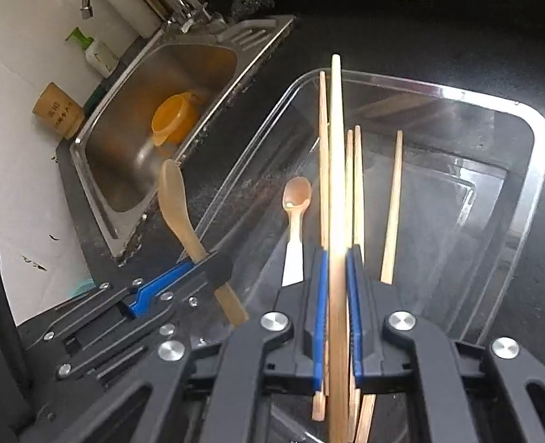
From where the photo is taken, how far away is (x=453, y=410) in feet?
0.157

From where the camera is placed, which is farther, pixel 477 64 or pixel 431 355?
pixel 477 64

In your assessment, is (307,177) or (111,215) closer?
(307,177)

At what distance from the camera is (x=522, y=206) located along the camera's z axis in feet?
0.447

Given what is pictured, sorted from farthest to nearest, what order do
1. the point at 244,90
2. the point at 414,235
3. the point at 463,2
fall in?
the point at 244,90, the point at 463,2, the point at 414,235

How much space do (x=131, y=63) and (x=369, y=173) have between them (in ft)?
2.305

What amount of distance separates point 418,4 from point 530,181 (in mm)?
279

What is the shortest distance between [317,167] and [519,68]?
0.201 m

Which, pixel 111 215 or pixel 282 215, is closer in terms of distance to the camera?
pixel 282 215

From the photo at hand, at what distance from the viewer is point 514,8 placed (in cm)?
21.2

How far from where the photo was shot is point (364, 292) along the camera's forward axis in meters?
0.095

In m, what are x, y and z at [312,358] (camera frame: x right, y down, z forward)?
(0.008, 0.033, 0.073)

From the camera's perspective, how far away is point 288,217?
272 mm

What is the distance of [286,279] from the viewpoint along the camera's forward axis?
9.50 inches

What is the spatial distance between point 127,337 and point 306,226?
0.166 meters

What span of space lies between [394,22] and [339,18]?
0.083 meters

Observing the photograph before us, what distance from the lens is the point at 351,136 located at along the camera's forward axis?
0.791 feet

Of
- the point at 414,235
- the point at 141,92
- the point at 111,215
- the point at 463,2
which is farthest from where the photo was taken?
the point at 141,92

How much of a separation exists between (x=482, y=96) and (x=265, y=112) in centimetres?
23.1

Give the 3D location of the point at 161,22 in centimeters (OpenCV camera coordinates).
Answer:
(-33.8, -52.8, 76.7)

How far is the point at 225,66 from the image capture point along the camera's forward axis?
20.78 inches

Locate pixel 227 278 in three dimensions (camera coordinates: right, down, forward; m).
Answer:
(-0.027, 0.033, 0.189)

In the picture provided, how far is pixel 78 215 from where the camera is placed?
1.714 ft
